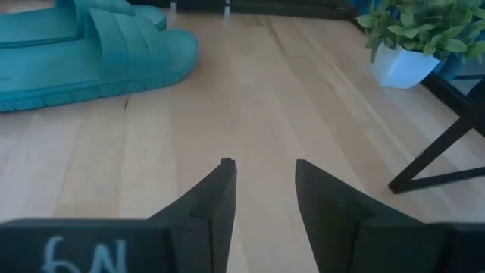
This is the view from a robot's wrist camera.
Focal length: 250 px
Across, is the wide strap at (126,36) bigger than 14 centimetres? No
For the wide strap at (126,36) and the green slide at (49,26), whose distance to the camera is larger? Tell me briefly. Looks like the green slide.
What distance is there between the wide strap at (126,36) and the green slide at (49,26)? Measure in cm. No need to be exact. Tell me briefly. I get 13 centimetres.
